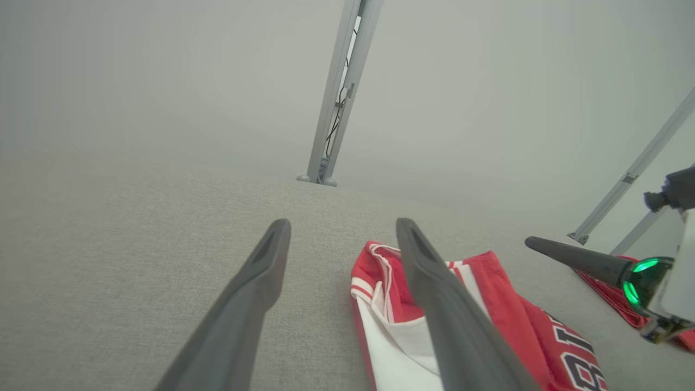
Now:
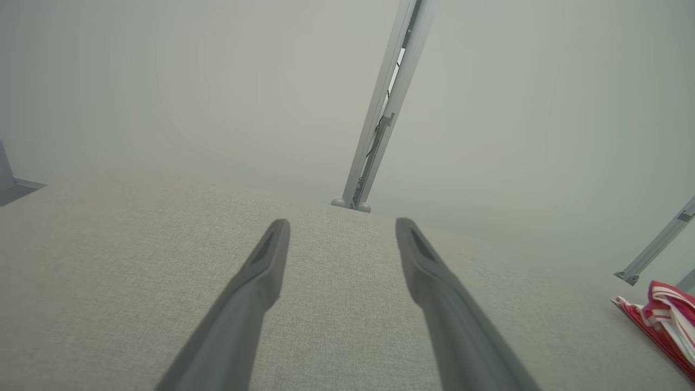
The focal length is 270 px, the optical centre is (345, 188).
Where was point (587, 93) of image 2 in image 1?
[540, 61]
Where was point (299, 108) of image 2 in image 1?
[255, 81]
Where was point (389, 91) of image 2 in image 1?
[347, 60]
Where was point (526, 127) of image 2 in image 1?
[483, 97]
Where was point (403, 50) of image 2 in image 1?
[359, 18]
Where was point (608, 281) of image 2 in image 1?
[557, 238]
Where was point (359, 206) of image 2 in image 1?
[325, 181]
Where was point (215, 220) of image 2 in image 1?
[161, 197]
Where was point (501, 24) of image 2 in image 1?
out of view
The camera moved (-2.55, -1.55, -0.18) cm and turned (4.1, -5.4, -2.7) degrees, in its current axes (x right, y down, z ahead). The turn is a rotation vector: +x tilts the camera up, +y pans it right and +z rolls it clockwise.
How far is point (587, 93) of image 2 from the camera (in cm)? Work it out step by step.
Same point in image 1: (540, 61)
Lens distortion: too large to triangulate
Estimated depth ≈ 60.0 cm
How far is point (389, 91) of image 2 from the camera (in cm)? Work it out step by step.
Same point in image 1: (347, 60)
Lens distortion: small
Without the rotation = (347, 60) rotated by (-4.1, 5.4, 2.7) degrees = (378, 83)
Parallax in x = 378 - 389 = -11 px
Pixels from centre = 378 - 345 = 33 px
Depth = (focal length · move right - pixels from centre · move ahead) / parallax = (270 · (-2.55) - 33 · (-0.18)) / (-11) = (-688.5 - (-5.94)) / (-11) = -682.56 / (-11) = 62.1 cm
